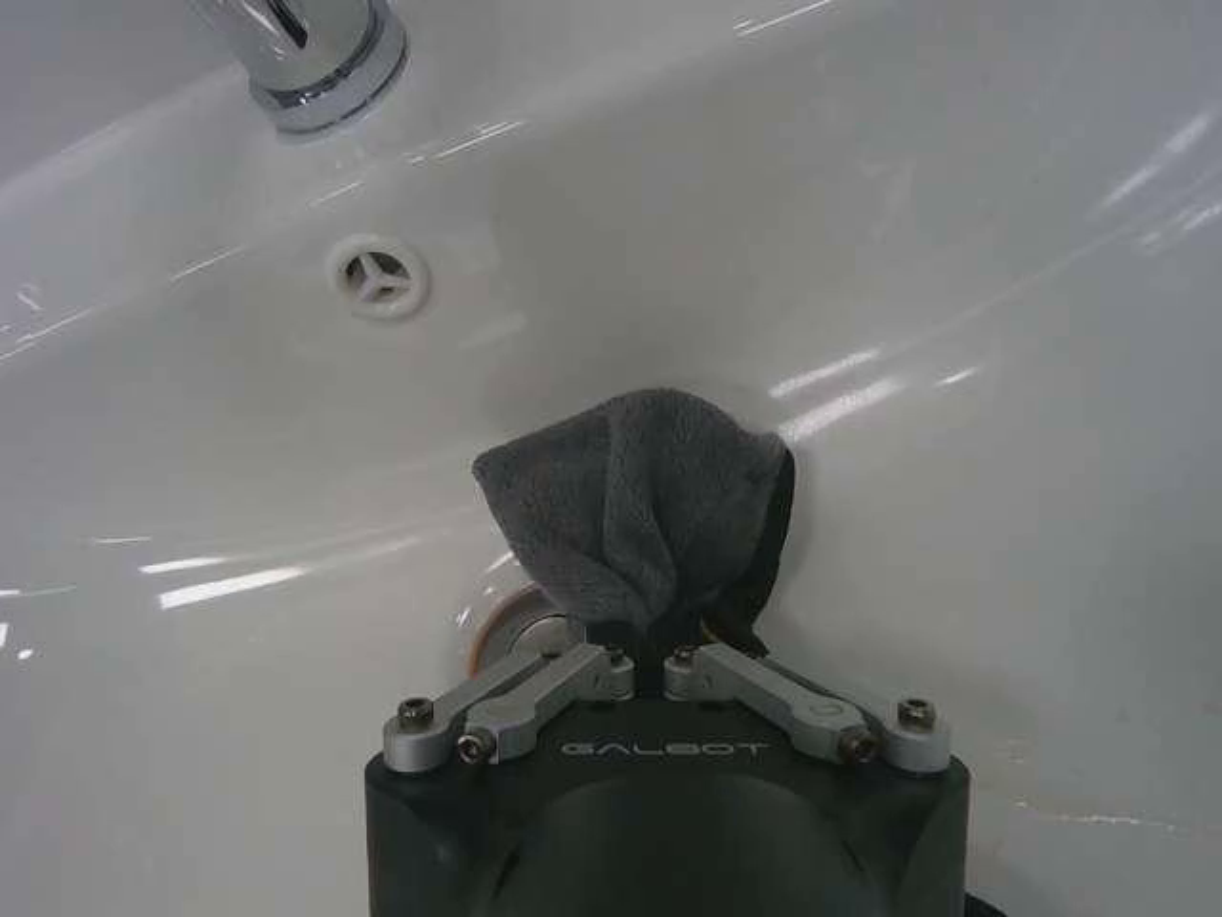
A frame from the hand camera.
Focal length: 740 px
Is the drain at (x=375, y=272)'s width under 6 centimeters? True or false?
true

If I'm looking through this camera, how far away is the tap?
19.6 centimeters

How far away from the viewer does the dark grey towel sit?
19.2 centimeters

